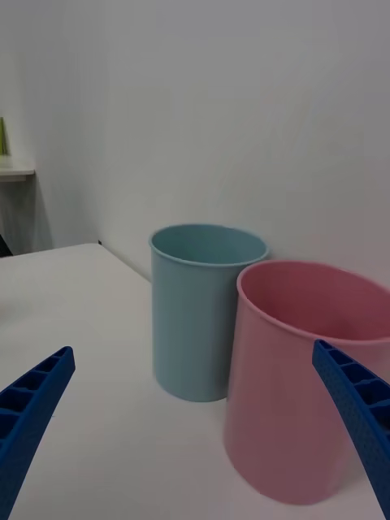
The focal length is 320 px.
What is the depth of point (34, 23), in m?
1.121
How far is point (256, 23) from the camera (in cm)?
42.5
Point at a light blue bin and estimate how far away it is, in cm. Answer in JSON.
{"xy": [194, 291], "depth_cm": 38.4}
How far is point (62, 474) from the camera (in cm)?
35.4
